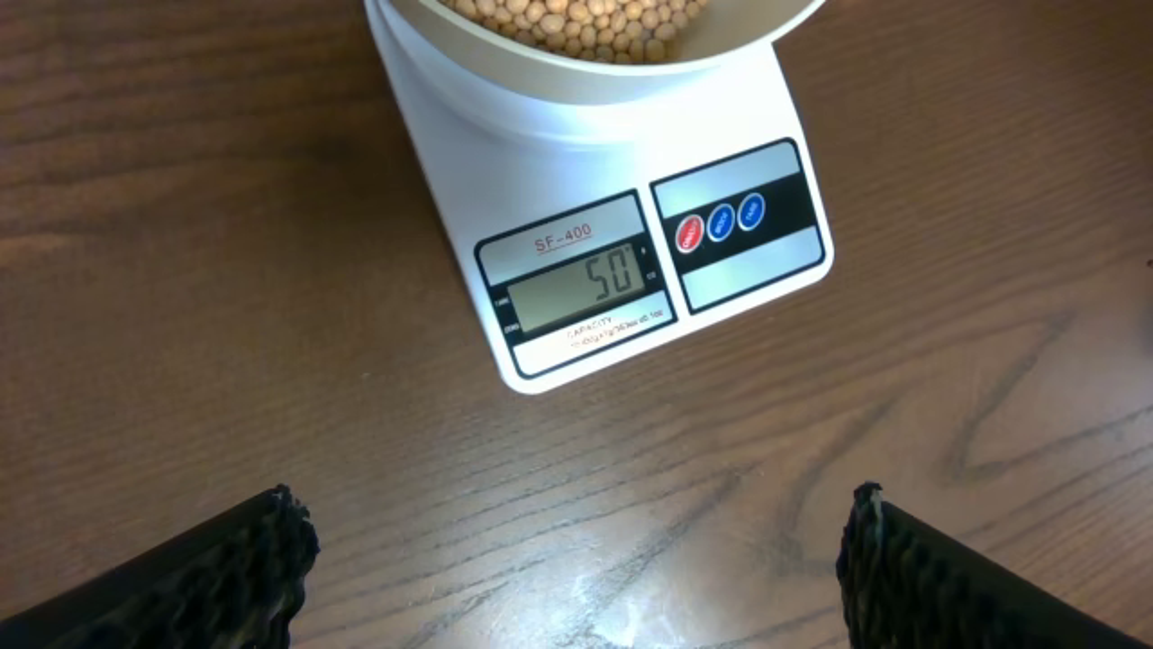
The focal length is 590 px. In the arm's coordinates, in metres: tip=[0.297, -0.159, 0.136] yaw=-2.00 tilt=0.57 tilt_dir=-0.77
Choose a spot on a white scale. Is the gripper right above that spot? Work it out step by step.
White scale: at (635, 210)
Where the gripper would land: (504, 436)
Error right in the image ~ 0.046 m
Error up in the image ~ 0.088 m
Image right, in the arm's axes = (cos(yaw), sin(yaw)) = (cos(-2.00), sin(-2.00)) = (-0.416, -0.909)
Image up, in the arm's axes = (-sin(yaw), cos(yaw)) = (0.909, -0.416)
Move = error right * image right + error up * image up = 0.046 * (-0.416, -0.909) + 0.088 * (0.909, -0.416) = (0.061, -0.078) m
New position = tip + move = (0.297, -0.159) + (0.061, -0.078) = (0.358, -0.237) m
Distance to move = sqrt(0.061**2 + (-0.078)**2) = 0.099 m
Lined up (within 0.02 m)? 0.099 >= 0.02, so no
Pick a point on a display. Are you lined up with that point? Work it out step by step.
Display: at (590, 282)
Where the gripper would land: (504, 436)
Error right in the image ~ 0.030 m
Error up in the image ~ 0.060 m
Image right, in the arm's axes = (cos(yaw), sin(yaw)) = (cos(-2.00), sin(-2.00)) = (-0.416, -0.909)
Image up, in the arm's axes = (-sin(yaw), cos(yaw)) = (0.909, -0.416)
Move = error right * image right + error up * image up = 0.030 * (-0.416, -0.909) + 0.060 * (0.909, -0.416) = (0.042, -0.052) m
New position = tip + move = (0.297, -0.159) + (0.042, -0.052) = (0.339, -0.211) m
Distance to move = sqrt(0.042**2 + (-0.052)**2) = 0.067 m
Lined up (within 0.02 m)? 0.067 >= 0.02, so no
